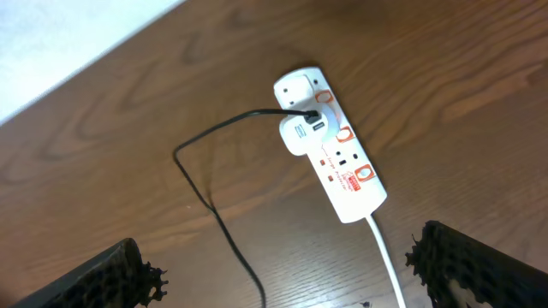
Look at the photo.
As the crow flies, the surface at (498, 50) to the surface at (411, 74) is 10.1 cm.
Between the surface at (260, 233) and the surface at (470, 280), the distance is 35.0 cm.
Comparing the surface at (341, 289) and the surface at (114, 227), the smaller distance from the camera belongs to the surface at (341, 289).
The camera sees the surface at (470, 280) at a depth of 6.5 cm.
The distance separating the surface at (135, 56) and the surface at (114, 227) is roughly 28.8 cm.
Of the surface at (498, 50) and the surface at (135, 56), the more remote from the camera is the surface at (135, 56).
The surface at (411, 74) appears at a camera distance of 36.0 cm.
